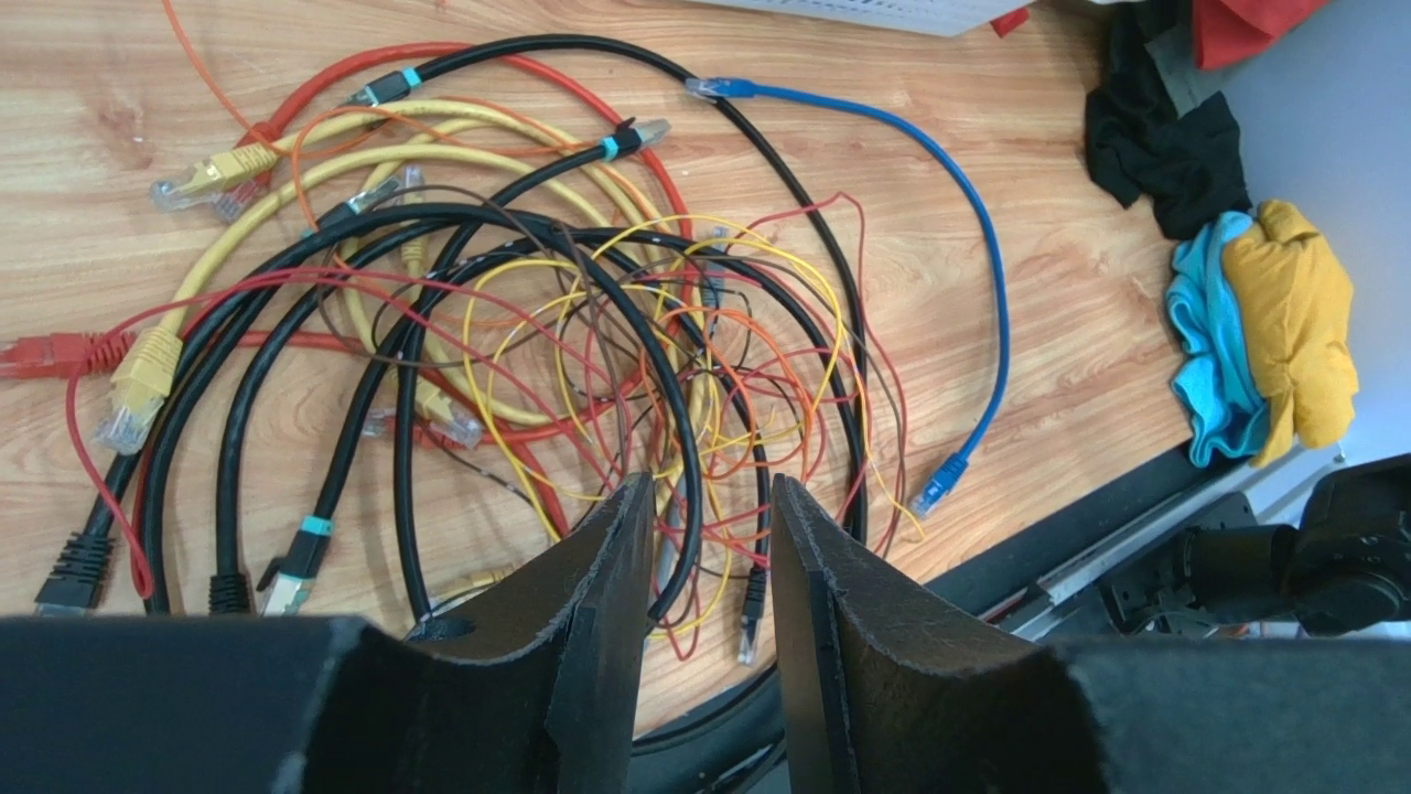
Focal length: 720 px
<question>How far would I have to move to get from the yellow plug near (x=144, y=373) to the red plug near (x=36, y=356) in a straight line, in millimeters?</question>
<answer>31</answer>
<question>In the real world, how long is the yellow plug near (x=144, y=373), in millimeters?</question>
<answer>44</answer>
